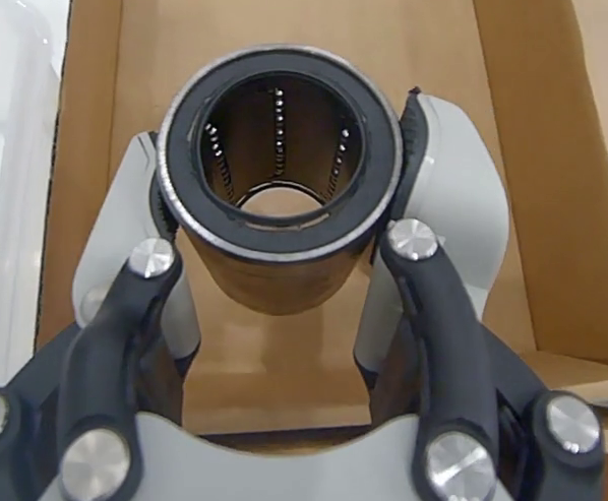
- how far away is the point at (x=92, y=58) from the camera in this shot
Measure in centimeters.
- 19.7 cm
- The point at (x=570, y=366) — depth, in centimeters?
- 20.5 cm
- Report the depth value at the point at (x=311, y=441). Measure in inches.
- 6.6 in
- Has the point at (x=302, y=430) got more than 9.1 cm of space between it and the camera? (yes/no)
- yes
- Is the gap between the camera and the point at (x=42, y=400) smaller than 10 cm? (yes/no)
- yes
